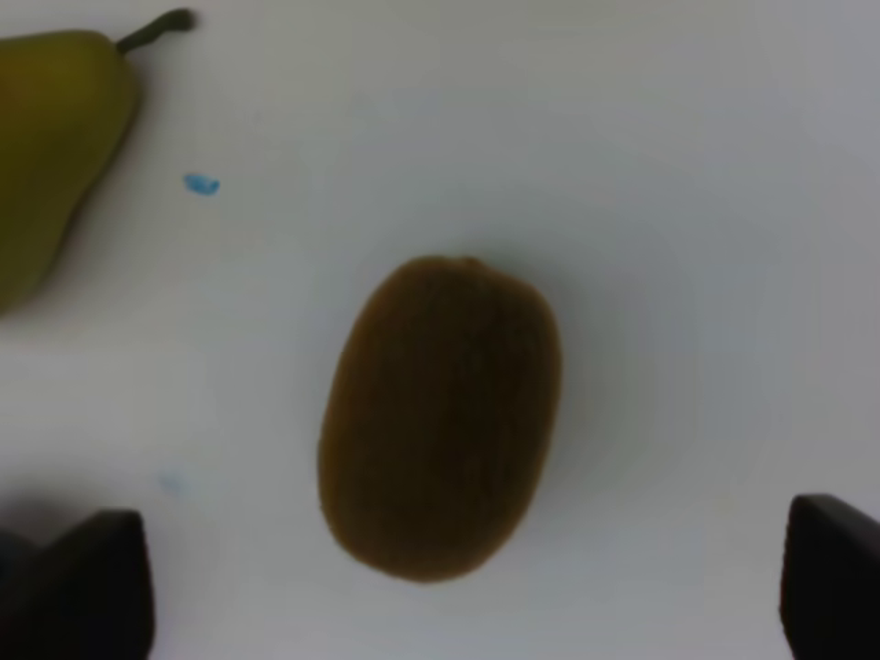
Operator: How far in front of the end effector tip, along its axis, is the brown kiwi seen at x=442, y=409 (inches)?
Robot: 2.8 in
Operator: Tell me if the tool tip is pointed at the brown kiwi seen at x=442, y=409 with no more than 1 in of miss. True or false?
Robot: true
